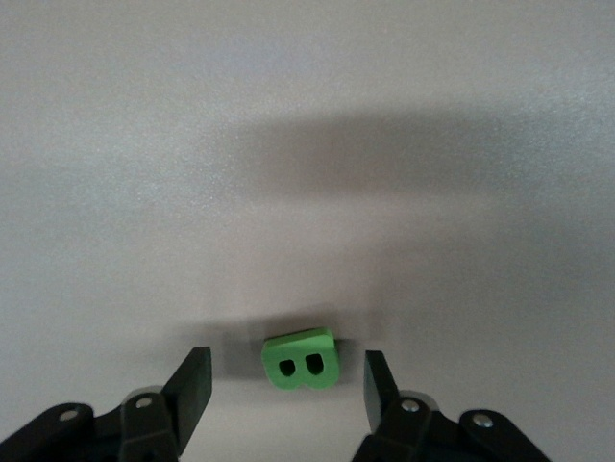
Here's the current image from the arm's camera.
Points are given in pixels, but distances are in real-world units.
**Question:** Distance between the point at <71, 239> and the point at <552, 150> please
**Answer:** 20.0 centimetres

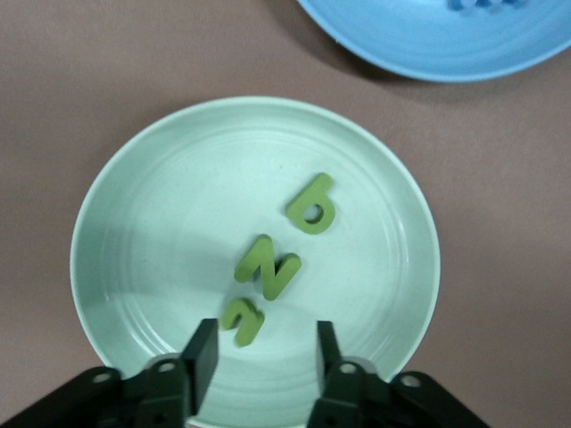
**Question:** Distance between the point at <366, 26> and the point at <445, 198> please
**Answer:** 10.5 centimetres

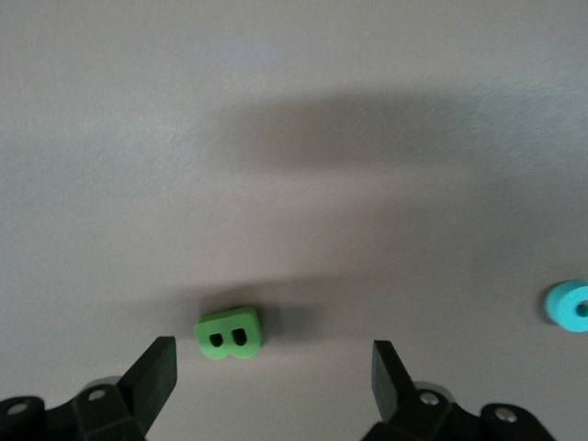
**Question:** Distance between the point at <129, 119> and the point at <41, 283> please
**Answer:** 9.6 centimetres

